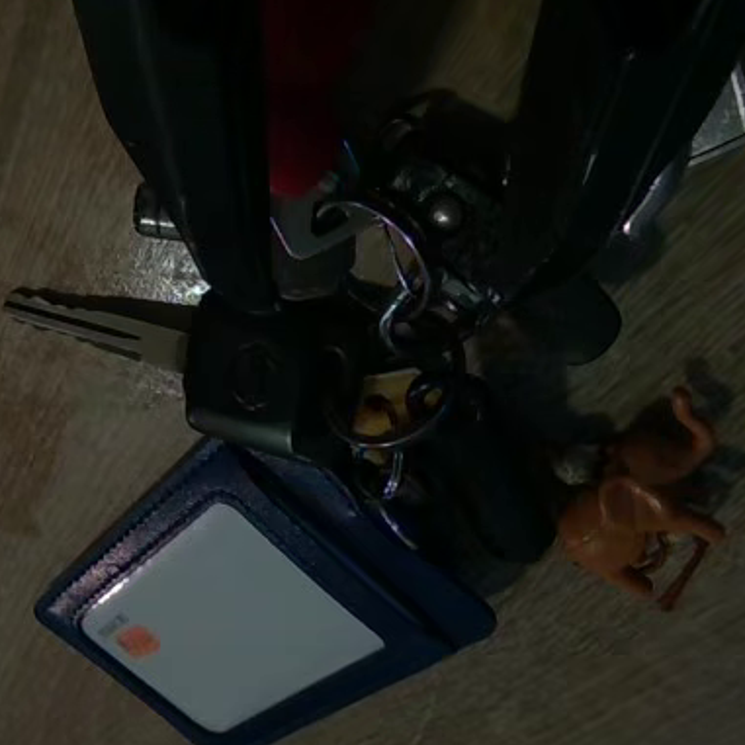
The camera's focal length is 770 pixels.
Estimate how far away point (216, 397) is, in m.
0.136
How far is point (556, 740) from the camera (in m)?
0.187
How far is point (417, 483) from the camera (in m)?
0.139
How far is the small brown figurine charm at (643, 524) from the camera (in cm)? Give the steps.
Real size ≈ 3.3 cm
Endpoints: (606, 579), (709, 427)
Apparent size = √((709 − 606)² + (579 − 427)²) = 184 px
Distance = focal length × real size / apparent size = 770 × 3.3 / 184 = 13.8 cm
